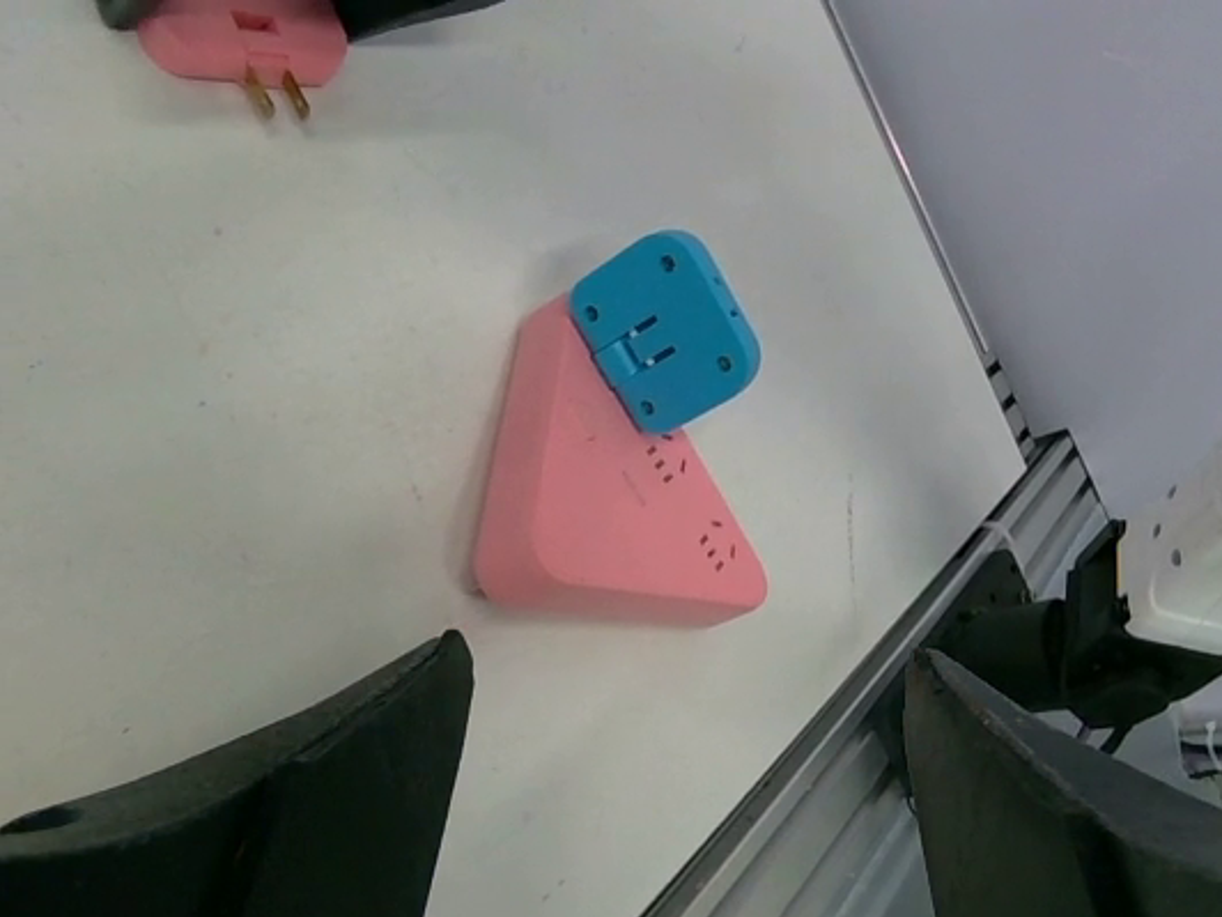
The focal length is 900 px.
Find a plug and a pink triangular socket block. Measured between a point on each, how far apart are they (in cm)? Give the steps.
Plug: at (664, 329), depth ≈ 32.5 cm
Pink triangular socket block: at (607, 529), depth ≈ 31.8 cm
Difference across the image ≈ 7.5 cm
Depth difference = 32.5 - 31.8 = 0.7 cm
Distance = sqrt(difference across the image^2 + depth difference^2) = sqrt(7.5^2 + 0.7^2) = 7.5 cm
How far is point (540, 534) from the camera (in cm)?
29.2
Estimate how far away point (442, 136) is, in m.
0.359
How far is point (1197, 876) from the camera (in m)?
0.060
